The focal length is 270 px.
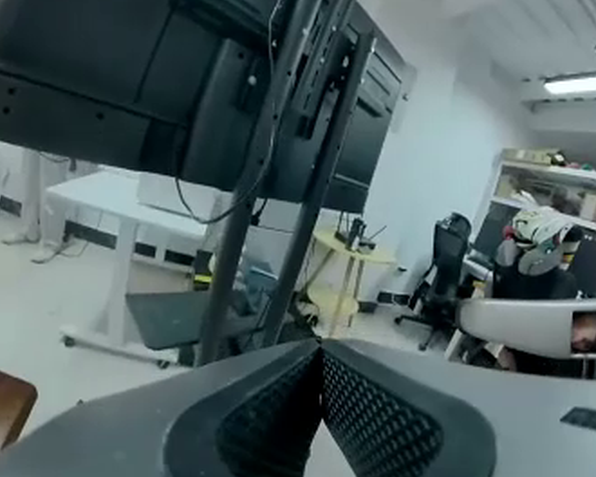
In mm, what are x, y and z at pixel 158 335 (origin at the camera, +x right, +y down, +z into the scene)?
(-337, 238, 627)

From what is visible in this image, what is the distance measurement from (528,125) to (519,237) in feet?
9.32

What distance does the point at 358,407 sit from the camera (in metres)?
0.09

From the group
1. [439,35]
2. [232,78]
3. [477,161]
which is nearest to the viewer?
[232,78]

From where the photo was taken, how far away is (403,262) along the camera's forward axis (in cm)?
262.2

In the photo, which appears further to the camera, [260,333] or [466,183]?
[466,183]

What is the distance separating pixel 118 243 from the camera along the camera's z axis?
40.01 inches

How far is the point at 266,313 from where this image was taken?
2.602ft

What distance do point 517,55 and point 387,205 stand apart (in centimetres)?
221.3

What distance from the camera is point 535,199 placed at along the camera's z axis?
2515 mm

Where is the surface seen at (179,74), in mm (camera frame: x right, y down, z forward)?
(-238, -310, 456)

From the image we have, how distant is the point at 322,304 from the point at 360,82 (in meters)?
1.52

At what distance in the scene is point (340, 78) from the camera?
2.048ft

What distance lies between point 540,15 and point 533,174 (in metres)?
1.66

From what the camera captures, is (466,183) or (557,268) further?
(466,183)

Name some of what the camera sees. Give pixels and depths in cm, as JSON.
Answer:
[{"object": "stand", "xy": [259, 161], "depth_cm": 51.7}]

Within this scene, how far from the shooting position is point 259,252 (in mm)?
1672

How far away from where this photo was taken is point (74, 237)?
76.39 inches
